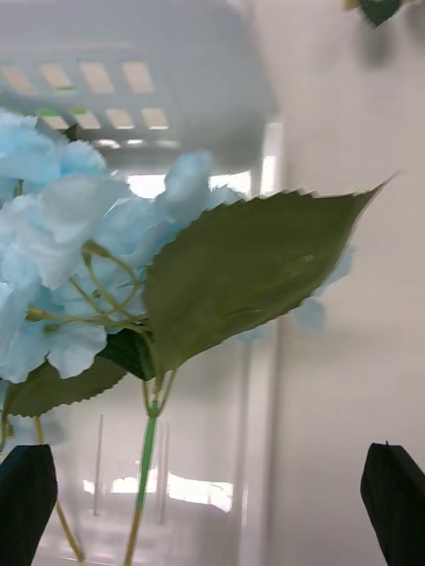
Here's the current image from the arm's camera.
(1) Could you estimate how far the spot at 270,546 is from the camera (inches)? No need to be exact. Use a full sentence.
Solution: The spot at 270,546 appears at a camera distance of 10 inches.
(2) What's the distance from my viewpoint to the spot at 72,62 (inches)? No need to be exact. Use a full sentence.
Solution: Measured from the camera, the spot at 72,62 is 7 inches away.
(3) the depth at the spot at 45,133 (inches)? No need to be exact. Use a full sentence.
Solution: The spot at 45,133 sits 8 inches from the camera.
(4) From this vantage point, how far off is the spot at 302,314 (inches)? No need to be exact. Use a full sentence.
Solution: The depth of the spot at 302,314 is 10 inches.
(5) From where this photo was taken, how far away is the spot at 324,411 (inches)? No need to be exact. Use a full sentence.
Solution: The distance between the lens and the spot at 324,411 is 10 inches.
